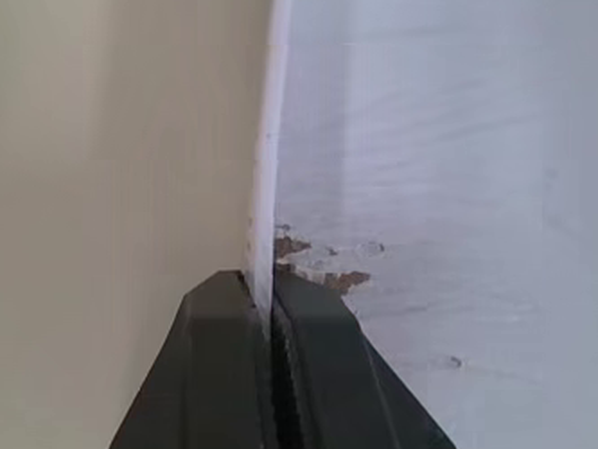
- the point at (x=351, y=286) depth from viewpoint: 10.9 cm
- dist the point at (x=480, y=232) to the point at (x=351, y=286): 2.3 cm
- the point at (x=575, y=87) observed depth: 12.2 cm
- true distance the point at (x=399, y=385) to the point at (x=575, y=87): 7.1 cm
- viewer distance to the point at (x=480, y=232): 11.6 cm
